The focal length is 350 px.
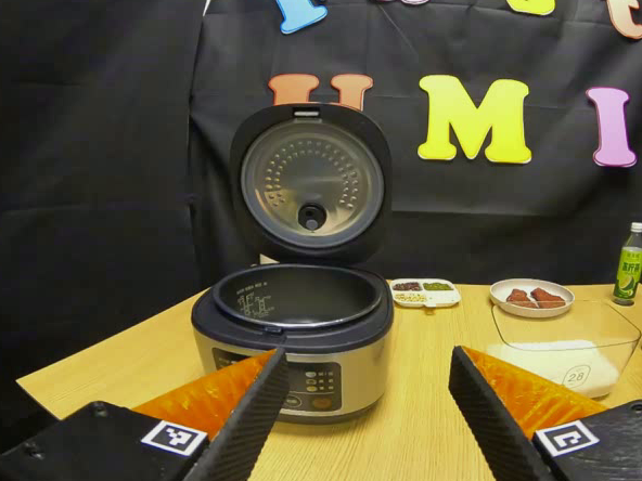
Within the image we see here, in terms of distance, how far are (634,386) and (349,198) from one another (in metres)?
0.52

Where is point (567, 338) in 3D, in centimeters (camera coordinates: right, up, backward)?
(40.6, -20.6, -46.0)

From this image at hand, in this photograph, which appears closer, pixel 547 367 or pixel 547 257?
pixel 547 367

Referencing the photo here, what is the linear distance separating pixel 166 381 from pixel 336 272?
298 mm

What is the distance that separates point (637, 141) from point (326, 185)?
99.2cm

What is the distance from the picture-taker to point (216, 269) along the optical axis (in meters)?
1.11

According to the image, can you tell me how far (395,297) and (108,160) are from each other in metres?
0.83

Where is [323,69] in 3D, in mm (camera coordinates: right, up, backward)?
(-9, 571, -916)

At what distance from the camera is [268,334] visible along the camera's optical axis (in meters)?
0.31

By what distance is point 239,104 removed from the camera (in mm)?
973

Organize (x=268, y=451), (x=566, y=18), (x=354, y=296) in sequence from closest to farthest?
(x=268, y=451)
(x=354, y=296)
(x=566, y=18)

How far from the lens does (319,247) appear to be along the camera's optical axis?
0.49 m

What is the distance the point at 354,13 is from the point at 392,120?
440 mm

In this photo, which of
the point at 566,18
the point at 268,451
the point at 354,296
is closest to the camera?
the point at 268,451

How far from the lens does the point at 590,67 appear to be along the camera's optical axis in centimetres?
69.4

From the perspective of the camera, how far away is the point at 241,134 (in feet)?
1.40

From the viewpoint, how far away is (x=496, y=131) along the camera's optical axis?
0.83 metres

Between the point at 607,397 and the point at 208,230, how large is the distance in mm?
1107

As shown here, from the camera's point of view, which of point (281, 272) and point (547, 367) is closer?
point (547, 367)

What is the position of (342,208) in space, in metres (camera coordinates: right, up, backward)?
(0.029, 0.051, -0.482)

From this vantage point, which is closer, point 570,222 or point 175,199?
point 570,222

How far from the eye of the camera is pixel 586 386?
0.28 m

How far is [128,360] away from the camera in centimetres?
43.4
